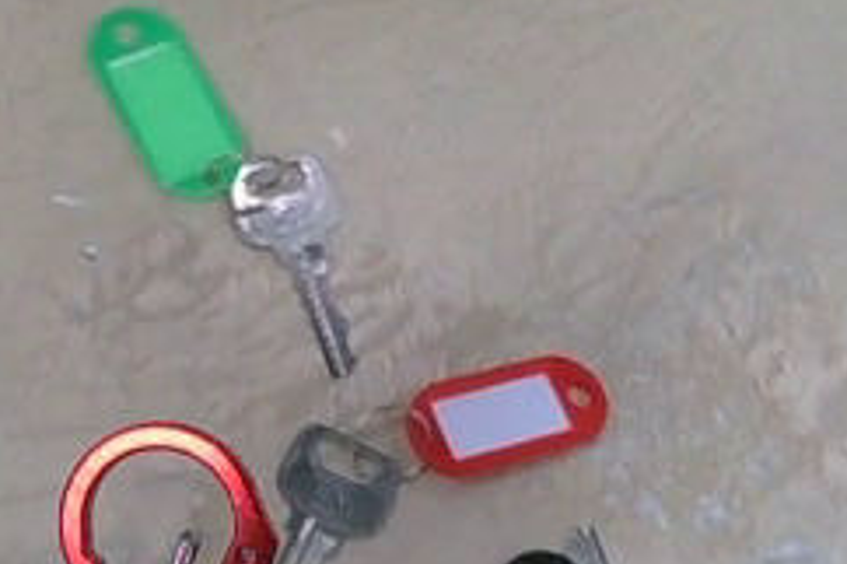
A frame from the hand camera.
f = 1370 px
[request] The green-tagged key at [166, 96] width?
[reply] 2.2 centimeters
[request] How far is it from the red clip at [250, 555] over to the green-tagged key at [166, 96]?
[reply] 17.8 centimeters
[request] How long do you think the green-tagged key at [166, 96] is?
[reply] 4.8 centimeters
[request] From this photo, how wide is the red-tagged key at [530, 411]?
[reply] 2.1 centimeters
